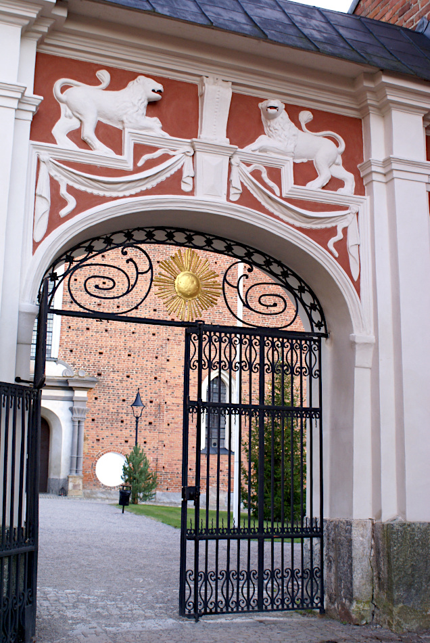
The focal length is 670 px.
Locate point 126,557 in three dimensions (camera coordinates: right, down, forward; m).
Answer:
(-1.19, 3.18, 9.05)

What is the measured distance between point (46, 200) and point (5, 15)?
145 cm

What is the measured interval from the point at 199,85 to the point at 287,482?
28.9 ft

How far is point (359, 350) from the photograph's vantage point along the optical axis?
5.97 metres

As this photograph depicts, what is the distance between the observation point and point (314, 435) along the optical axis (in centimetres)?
638

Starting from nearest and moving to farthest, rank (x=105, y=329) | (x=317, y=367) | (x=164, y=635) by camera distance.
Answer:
(x=164, y=635), (x=317, y=367), (x=105, y=329)

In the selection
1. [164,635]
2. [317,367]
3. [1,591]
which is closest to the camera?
[1,591]

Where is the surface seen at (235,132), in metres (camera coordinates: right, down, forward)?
(0.19, -1.70, 6.02)

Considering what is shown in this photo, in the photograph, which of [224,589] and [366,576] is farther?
[224,589]

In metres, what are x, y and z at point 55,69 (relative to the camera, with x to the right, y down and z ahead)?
(-1.33, -2.09, 5.55)

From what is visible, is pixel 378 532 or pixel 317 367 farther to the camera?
pixel 317 367

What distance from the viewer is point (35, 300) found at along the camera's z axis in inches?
200

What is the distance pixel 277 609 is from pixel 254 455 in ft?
25.3

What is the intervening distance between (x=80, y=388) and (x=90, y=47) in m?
14.4

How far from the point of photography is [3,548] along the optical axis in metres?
4.26

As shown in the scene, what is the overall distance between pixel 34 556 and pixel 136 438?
14360 millimetres

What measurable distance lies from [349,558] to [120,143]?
397cm

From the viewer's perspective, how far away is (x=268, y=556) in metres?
9.21

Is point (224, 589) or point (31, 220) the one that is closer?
point (31, 220)

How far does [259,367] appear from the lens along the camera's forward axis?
19.6ft

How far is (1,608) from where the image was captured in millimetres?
4148

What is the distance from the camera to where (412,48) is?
265 inches

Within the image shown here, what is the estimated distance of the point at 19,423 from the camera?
5.00 m
